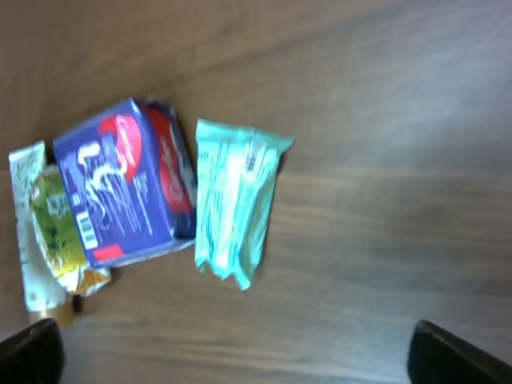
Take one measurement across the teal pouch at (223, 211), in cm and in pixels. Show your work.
Physical span ≈ 11.9 cm
Edges: (209, 265), (246, 127)
Span in pixels = sqrt((246 - 209)^2 + (265 - 127)^2) = 143 px
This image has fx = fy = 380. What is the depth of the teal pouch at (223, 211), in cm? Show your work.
Depth = focal length * physical span / span in pixels = 380 * 11.9 / 143 = 31.6 cm
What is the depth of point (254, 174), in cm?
29.7
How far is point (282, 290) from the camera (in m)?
0.33
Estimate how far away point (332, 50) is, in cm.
27.7
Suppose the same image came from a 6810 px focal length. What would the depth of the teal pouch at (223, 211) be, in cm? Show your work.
Depth = focal length * physical span / span in pixels = 6810 * 11.9 / 143 = 566.7 cm
